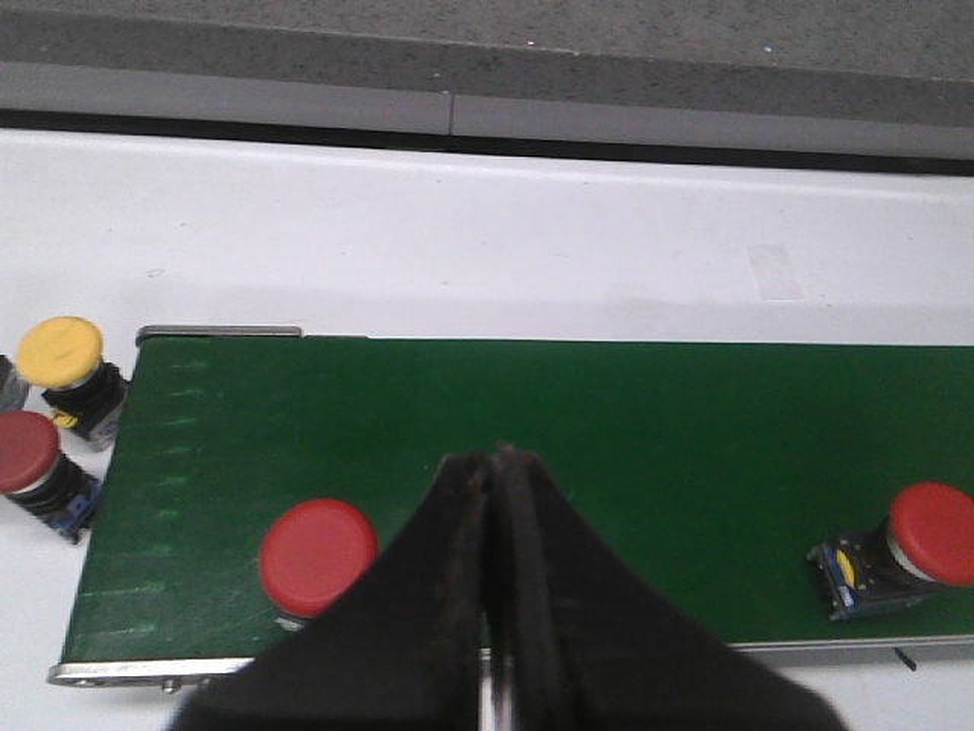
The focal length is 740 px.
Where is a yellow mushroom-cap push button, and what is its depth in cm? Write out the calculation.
Position in the image: (58, 358)
Edge pixels: (47, 402), (106, 361)
Size in pixels = sqrt((106 - 47)**2 + (402 - 361)**2) = 72 px
True size ~ 3.4 cm
Distance = focal length * true size / size in pixels = 740 * 3.4 / 72 = 34.9 cm
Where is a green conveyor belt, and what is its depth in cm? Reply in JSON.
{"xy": [711, 457], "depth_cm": 35.8}
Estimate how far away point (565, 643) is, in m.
0.066
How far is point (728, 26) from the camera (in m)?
0.495
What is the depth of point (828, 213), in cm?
54.6
